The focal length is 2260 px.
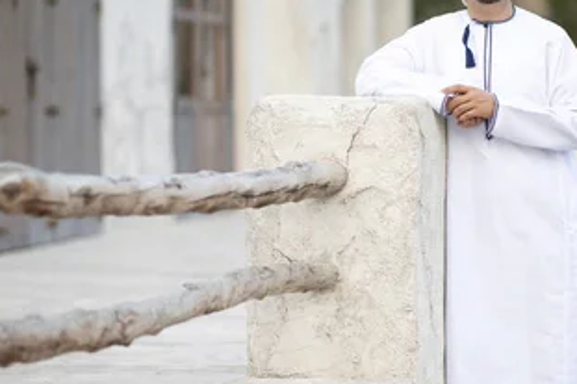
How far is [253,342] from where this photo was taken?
18.5 ft

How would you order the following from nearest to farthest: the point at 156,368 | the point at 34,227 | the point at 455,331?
the point at 455,331, the point at 156,368, the point at 34,227

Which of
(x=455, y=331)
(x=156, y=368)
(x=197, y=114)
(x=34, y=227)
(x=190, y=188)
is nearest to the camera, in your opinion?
(x=190, y=188)

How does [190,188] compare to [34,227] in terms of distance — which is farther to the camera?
[34,227]

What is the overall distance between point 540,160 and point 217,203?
123 centimetres

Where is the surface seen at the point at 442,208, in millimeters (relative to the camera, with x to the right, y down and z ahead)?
(399, 43, 5854)

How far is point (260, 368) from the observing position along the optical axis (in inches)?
222

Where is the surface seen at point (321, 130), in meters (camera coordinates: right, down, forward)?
(0.08, -0.15, 5.61)

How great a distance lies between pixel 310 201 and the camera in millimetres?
5633

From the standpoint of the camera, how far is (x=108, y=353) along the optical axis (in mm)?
7900

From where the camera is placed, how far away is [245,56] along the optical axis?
1758 centimetres

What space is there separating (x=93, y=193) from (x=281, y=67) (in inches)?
558

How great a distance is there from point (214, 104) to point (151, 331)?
12522mm

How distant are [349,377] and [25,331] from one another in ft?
5.54

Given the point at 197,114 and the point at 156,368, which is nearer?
the point at 156,368

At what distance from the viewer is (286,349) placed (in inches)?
221

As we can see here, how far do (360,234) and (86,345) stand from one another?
144 cm

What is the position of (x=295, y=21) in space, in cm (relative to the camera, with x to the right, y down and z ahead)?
(6, -138, 1824)

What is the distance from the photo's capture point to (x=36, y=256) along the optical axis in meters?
12.3

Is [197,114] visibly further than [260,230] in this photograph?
Yes

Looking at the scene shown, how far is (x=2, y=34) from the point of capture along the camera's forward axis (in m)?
12.7

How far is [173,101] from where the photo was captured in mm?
16223

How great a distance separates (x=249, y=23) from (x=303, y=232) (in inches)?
474
